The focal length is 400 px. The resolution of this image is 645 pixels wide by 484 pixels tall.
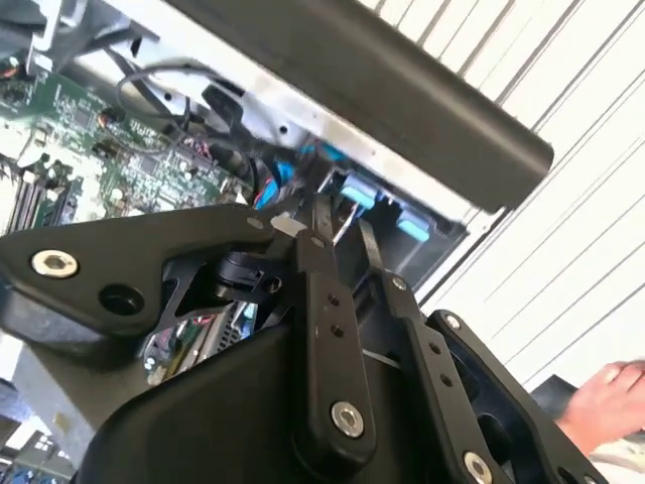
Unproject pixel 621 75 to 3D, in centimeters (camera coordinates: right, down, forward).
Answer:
(22.5, -12.4, 29.6)

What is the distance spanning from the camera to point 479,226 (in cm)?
17.7

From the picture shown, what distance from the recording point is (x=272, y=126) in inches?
8.97

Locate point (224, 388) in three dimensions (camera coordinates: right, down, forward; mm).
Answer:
(-17, 26, 69)

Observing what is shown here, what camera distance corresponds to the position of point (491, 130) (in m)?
0.160

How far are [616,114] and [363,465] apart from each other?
0.359 m

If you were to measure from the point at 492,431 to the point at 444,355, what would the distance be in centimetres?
2.3

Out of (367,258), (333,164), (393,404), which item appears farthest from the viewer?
(333,164)

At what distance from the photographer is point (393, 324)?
0.111 meters

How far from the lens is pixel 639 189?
1.099 ft

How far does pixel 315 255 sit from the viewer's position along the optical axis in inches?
4.66

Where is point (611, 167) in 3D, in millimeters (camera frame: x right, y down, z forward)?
(241, -60, 328)

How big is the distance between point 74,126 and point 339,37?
10.41 inches

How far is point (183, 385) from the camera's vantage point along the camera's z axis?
0.218 ft

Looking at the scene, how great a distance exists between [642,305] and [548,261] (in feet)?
0.396

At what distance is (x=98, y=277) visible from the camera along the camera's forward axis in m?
0.071

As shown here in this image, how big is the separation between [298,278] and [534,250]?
1.091ft

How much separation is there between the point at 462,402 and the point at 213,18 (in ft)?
0.477

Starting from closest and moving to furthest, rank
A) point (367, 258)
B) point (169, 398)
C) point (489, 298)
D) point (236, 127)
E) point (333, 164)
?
point (169, 398) < point (367, 258) < point (333, 164) < point (236, 127) < point (489, 298)

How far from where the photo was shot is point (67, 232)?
7.6 centimetres

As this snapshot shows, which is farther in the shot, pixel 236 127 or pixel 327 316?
pixel 236 127

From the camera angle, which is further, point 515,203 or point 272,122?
point 272,122

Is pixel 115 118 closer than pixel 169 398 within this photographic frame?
No
